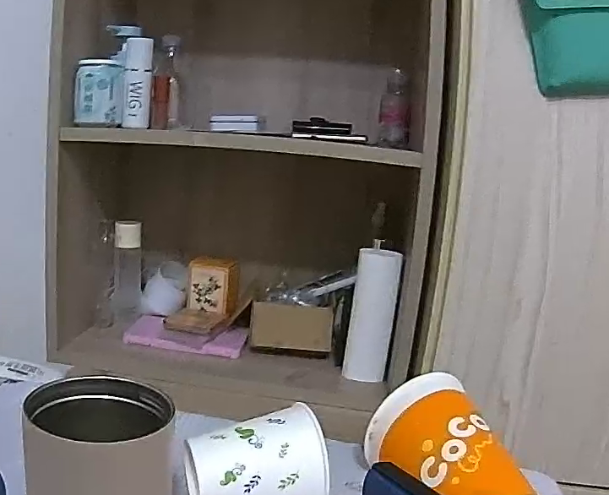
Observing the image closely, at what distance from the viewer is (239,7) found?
39.95 inches

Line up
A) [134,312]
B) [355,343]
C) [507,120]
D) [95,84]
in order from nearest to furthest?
[507,120] → [95,84] → [355,343] → [134,312]

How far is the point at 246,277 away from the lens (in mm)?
1085

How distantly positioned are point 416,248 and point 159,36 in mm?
580

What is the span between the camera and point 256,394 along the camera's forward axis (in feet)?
2.619

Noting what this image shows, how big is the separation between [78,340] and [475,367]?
0.571 metres

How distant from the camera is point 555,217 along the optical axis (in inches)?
27.08

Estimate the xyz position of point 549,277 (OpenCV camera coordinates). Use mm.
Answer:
(289, 27, 699)

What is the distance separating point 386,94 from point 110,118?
0.452 metres

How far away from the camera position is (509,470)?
36.3cm

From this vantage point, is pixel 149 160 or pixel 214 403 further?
pixel 149 160

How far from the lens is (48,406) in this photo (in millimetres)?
279

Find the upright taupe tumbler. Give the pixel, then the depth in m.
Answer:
(99,490), 0.261 m

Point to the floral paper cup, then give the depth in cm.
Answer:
(258, 465), 36.7 cm

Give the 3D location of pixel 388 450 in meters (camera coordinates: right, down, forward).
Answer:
(0.062, 0.139, 0.422)

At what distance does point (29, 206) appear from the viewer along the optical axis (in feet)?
3.887

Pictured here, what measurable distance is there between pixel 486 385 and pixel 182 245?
588mm

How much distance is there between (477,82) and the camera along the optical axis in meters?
0.671

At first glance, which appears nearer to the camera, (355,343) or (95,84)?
(95,84)
